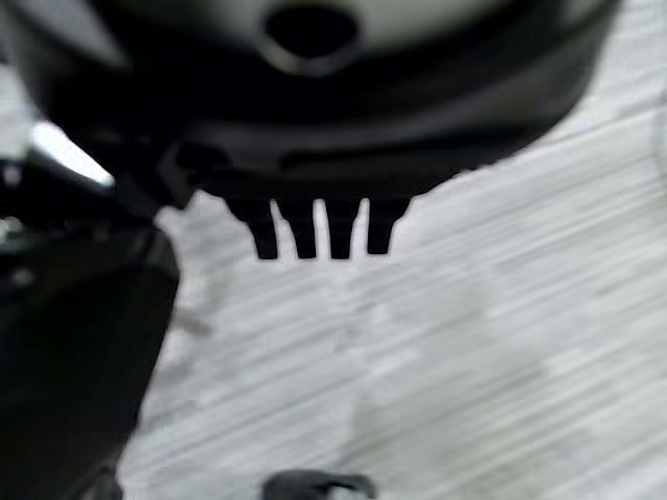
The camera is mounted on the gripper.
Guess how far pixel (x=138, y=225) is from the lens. It's 2.6 in away.
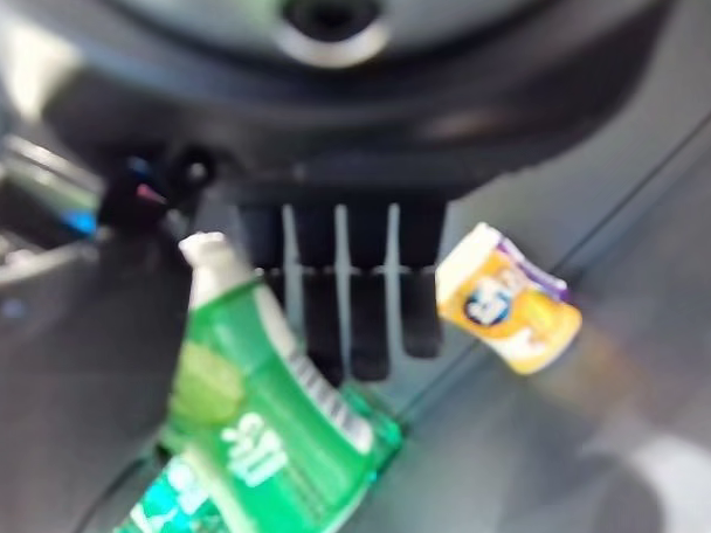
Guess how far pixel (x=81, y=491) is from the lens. It's 2.3 in away.
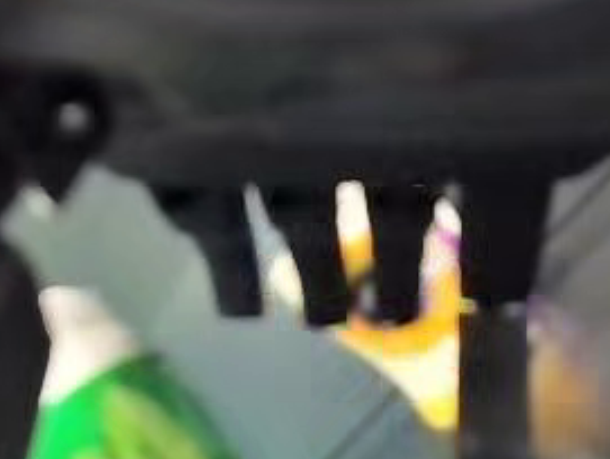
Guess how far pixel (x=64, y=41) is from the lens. It's 2.2 in away.
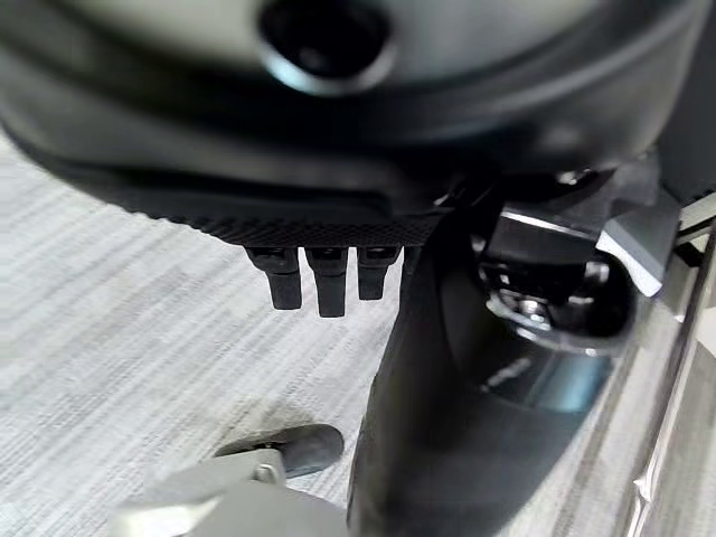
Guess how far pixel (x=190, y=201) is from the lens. It's 2.6 in away.
